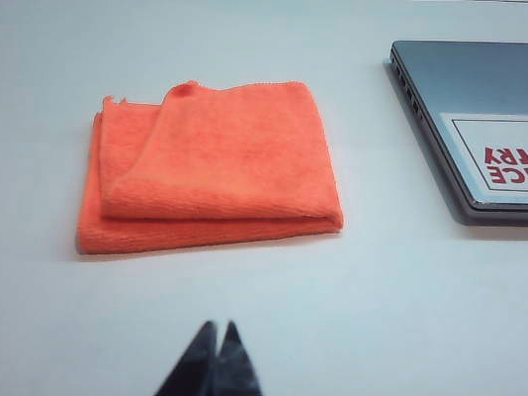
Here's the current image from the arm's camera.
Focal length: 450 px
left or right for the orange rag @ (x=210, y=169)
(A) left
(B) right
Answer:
A
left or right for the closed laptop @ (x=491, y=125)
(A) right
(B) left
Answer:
A
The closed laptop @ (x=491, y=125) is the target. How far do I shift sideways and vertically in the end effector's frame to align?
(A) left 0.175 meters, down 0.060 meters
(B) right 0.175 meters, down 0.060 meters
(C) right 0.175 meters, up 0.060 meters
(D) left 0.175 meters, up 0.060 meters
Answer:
B
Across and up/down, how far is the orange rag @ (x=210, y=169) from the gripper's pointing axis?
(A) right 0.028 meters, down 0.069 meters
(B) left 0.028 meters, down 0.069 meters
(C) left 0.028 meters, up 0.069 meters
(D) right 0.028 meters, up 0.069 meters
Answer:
B
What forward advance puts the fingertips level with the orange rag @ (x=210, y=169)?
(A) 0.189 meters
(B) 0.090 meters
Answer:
A
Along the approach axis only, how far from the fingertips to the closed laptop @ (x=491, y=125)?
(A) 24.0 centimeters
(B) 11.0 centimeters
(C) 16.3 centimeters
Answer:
A
